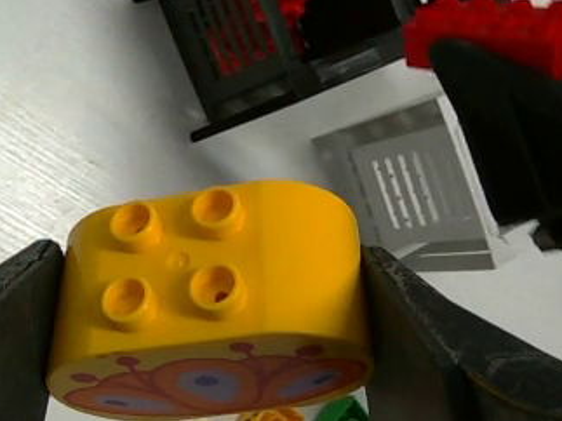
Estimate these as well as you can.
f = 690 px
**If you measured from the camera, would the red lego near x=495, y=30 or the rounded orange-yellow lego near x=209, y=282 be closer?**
the rounded orange-yellow lego

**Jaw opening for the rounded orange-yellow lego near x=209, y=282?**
56 mm

